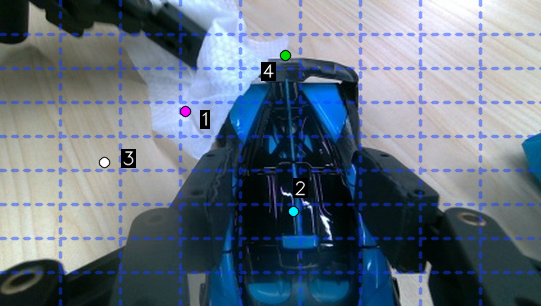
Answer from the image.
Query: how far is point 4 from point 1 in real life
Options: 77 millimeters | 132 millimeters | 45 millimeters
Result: 77 millimeters
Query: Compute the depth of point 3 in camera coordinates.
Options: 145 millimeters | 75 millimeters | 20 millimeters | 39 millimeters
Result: 145 millimeters
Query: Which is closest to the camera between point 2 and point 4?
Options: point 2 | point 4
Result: point 2
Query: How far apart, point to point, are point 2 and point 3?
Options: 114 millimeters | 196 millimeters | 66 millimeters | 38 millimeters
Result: 114 millimeters
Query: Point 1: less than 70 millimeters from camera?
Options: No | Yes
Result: No
